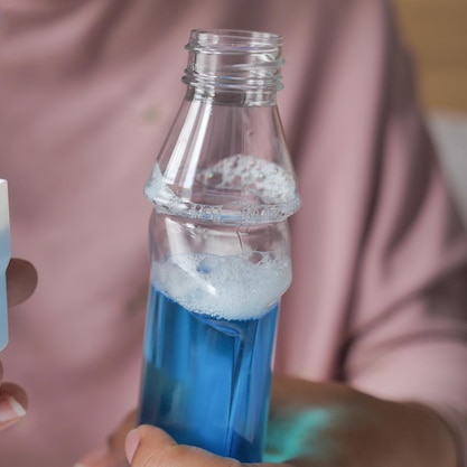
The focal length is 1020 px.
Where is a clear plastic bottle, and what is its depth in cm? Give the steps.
Location: (220, 249)
Edge pixels: (203, 447), (236, 30)
Apparent span = √((236 − 203)² + (447 − 30)²) = 418 px
Actual span ≈ 11.7 cm
Distance from the camera = focal length × actual span / apparent span = 1020 × 11.7 / 418 = 28.6 cm
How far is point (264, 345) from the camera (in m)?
0.286
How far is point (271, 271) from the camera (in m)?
0.281
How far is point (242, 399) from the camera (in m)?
0.285
